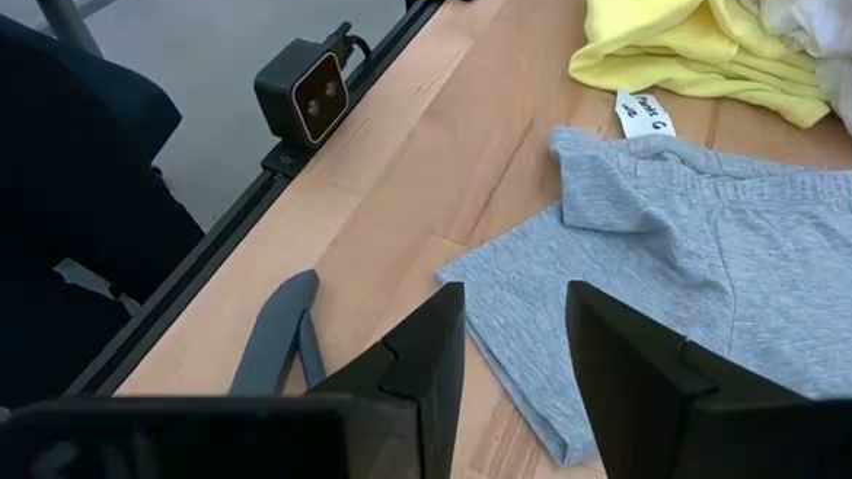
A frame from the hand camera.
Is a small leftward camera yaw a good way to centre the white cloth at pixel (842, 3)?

no

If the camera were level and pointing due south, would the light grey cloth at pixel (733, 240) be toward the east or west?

west

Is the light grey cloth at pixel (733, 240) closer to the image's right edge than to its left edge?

yes

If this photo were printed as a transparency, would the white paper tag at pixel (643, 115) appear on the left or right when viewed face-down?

left

